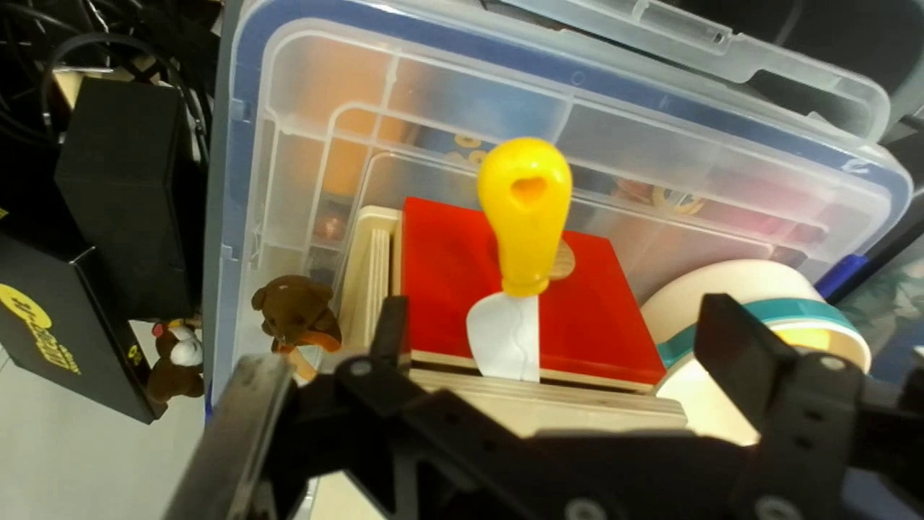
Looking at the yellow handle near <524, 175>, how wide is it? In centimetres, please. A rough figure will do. The yellow handle near <524, 175>: about 2 centimetres.
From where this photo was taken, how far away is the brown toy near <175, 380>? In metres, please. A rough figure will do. The camera is 0.48 metres from the brown toy near <175, 380>.
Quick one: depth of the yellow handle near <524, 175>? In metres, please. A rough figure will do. 0.14 metres from the camera.
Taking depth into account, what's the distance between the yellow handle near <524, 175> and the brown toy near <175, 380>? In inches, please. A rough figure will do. About 18 inches apart.
